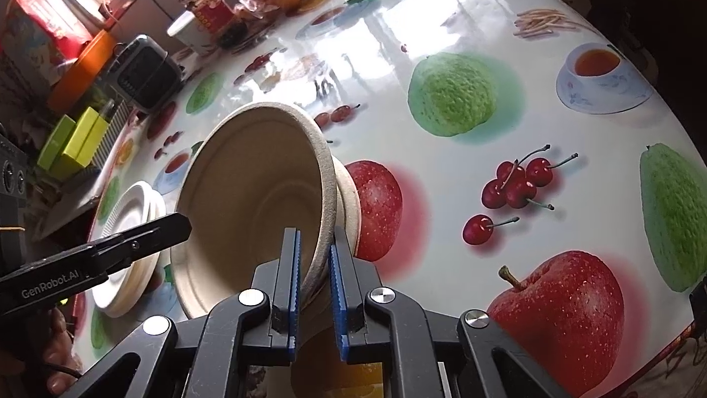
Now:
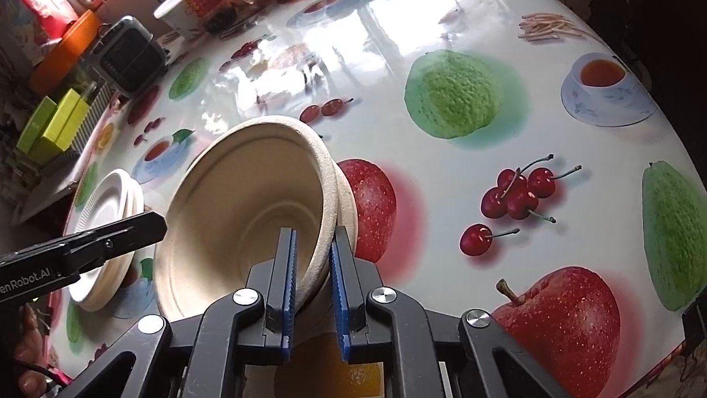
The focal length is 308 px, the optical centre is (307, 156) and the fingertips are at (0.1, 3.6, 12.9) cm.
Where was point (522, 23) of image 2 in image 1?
[517, 20]
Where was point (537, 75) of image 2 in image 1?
[533, 69]
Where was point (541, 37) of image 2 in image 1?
[536, 32]
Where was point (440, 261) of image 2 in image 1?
[444, 252]
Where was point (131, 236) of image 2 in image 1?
[157, 237]
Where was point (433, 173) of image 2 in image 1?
[435, 170]
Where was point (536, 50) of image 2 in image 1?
[531, 46]
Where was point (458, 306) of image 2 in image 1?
[462, 293]
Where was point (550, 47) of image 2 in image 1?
[544, 41]
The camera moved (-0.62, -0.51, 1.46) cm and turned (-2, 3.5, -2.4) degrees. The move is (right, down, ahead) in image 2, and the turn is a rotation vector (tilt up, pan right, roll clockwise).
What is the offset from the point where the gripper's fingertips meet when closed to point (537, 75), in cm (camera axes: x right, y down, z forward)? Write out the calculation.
Match in image 1: (533, 69)
Lens distortion: too large to triangulate
Depth by eye: about 16.8 cm
Right of the camera: about 16.3 cm
Down from the camera: about -5.8 cm
From the fingertips = (right, down, depth) - fingertips = (16.3, -5.8, 16.8) - (0.1, 3.6, 12.9) = (16.2, -9.4, 3.9) cm
Between the fingers? no
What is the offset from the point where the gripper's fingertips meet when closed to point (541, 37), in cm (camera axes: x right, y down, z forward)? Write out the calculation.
Match in image 1: (536, 32)
Lens distortion: too large to triangulate
Depth by eye: about 17.8 cm
Right of the camera: about 18.6 cm
Down from the camera: about -9.5 cm
From the fingertips = (right, down, depth) - fingertips = (18.6, -9.5, 17.8) - (0.1, 3.6, 12.9) = (18.5, -13.1, 4.9) cm
Between the fingers? no
